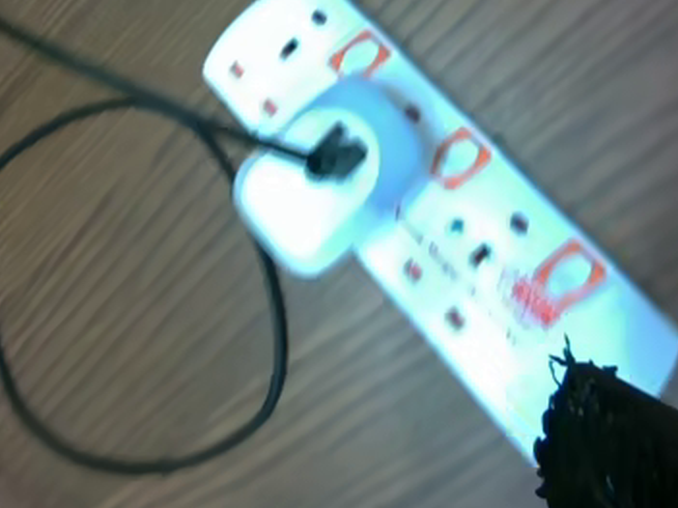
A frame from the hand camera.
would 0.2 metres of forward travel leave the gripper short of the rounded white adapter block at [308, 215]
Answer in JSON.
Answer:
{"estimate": false}
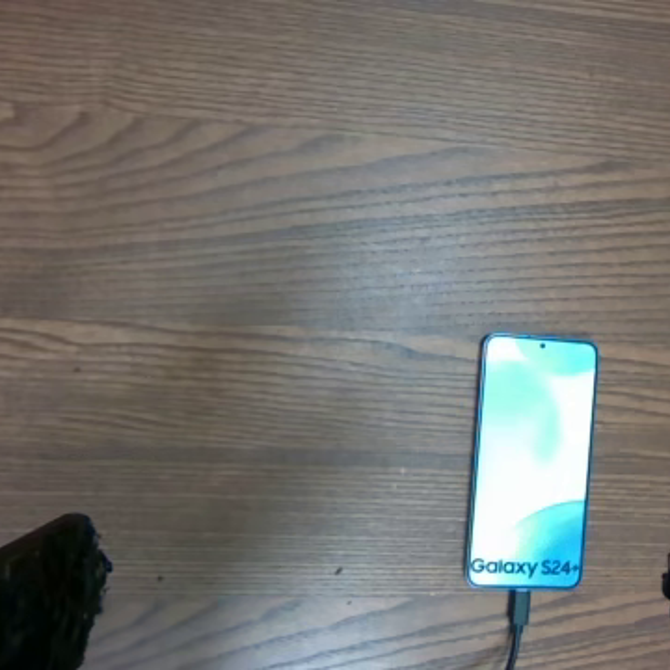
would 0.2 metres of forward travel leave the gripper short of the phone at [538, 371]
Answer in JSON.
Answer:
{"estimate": true}
